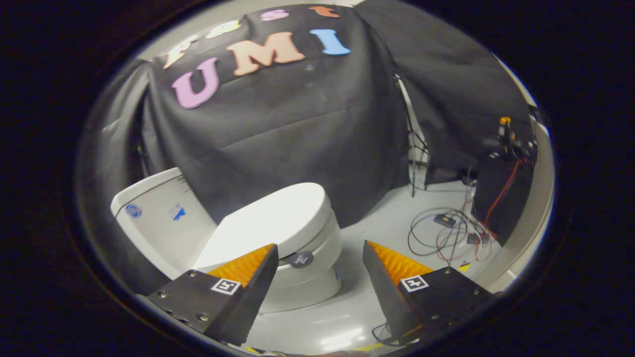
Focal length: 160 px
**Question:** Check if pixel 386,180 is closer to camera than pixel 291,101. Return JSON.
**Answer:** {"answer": false}

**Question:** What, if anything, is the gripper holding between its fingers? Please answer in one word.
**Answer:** Nothing

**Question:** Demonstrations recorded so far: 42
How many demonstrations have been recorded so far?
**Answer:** 42 demonstrations

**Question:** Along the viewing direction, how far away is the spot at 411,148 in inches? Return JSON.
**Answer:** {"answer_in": 41.7}

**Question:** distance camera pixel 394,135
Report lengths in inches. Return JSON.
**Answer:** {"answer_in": 34.8}

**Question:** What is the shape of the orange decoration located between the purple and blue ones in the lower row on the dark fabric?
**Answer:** It is shaped like the capital letter M.

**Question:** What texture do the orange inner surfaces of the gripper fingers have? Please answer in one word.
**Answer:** Ridged

